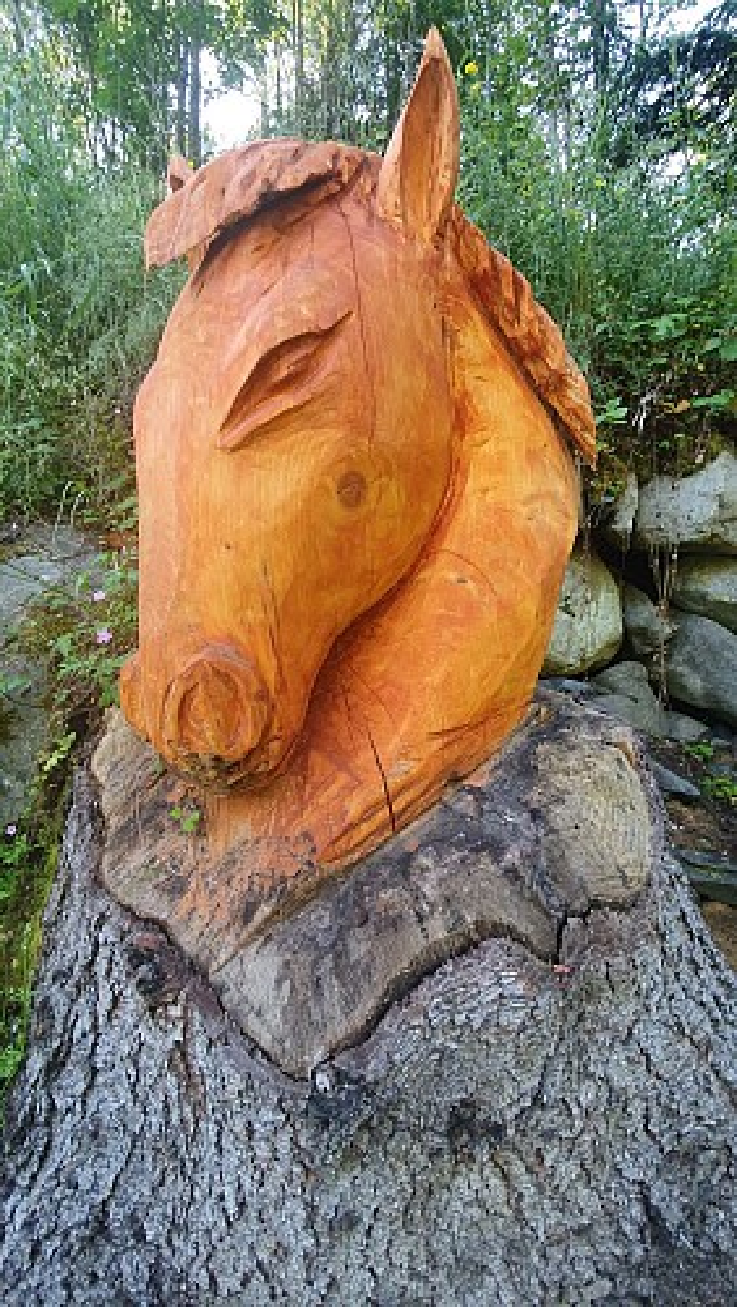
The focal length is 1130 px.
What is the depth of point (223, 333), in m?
1.05
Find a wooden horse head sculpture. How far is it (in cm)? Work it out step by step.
Pixel: (343, 495)
Edges: (312, 879), (429, 40)
Size in pixels = √((429 - 312)² + (879 - 40)²) = 847 px
True size ≈ 82.0 cm
Depth = focal length · true size / size in pixels = 1130 · 82.0 / 847 = 109.4 cm
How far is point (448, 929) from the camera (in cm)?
102.0
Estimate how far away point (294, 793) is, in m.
1.14
